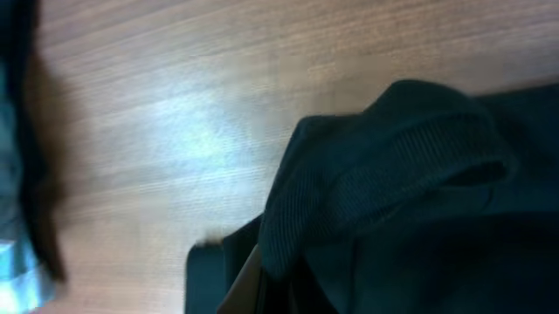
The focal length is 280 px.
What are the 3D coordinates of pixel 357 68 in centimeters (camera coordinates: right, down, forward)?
(5.5, -6.4, 20.2)

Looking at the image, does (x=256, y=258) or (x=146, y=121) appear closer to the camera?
(x=256, y=258)

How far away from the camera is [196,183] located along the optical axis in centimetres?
23.9

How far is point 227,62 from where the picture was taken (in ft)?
0.73

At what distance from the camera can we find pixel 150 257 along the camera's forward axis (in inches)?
10.09

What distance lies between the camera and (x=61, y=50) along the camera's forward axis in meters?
0.26

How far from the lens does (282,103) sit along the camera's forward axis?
0.710 ft

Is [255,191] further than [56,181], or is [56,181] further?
[56,181]

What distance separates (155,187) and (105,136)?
0.07 m

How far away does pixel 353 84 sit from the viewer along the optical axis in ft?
0.67

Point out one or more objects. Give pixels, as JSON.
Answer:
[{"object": "ribbed hem", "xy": [394, 174]}]

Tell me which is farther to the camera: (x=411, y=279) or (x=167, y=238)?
(x=167, y=238)

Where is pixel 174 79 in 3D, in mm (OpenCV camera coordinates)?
(-89, -65, 236)

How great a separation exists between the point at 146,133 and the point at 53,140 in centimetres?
10.6

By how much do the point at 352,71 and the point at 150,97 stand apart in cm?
16.8

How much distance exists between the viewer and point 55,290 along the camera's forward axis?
28.7cm

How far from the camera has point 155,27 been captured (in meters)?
0.24

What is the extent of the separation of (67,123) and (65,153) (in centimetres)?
3.0
